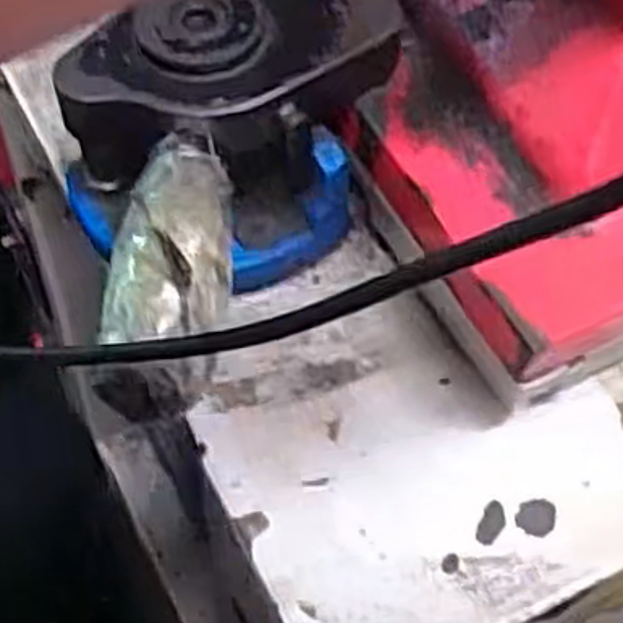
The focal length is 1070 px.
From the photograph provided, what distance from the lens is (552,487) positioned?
0.343 m

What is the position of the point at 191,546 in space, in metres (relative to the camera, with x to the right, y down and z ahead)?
(-0.087, 0.171, 0.767)

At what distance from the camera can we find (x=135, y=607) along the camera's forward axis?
2.856 feet

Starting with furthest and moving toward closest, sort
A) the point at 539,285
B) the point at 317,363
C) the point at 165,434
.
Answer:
the point at 165,434 → the point at 317,363 → the point at 539,285

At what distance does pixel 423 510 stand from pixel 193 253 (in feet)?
0.363

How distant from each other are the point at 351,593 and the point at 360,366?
7.9cm

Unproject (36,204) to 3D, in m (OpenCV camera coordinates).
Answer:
(-0.139, -0.054, 0.537)

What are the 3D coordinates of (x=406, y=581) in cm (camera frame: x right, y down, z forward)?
(2.9, 8.2, 32.3)

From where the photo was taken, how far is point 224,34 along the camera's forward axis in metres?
0.341

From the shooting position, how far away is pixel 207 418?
349mm

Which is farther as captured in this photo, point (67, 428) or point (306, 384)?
point (67, 428)

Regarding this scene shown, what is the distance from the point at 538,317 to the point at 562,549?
0.073m

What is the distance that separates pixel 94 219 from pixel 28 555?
1.706 ft

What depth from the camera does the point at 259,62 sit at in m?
0.342

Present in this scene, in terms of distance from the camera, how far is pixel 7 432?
2.466 feet

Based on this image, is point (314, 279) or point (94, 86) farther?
point (314, 279)

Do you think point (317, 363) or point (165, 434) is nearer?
point (317, 363)

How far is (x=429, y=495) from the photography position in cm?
33.8

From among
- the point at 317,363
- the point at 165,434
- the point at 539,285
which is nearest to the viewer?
the point at 539,285

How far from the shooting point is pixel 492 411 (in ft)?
1.169

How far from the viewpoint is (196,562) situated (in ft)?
2.530

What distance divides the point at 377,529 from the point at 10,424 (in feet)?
1.580

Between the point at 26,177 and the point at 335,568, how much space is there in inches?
10.94
